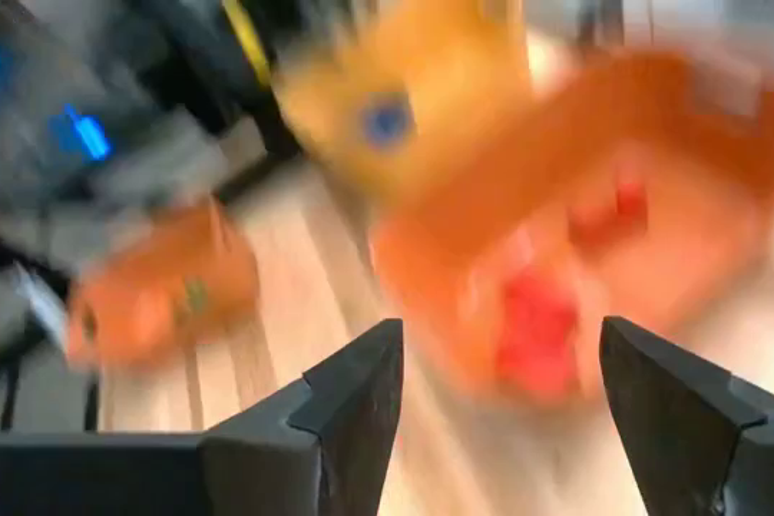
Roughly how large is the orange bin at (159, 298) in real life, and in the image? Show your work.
Physical size ≈ 21.8 cm
Edge pixels: (67, 333), (249, 245)
Size in the image = √((249 - 67)² + (333 - 245)²) = 202 px
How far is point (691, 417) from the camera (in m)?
0.069
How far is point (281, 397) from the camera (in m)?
0.069
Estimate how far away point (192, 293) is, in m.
0.531
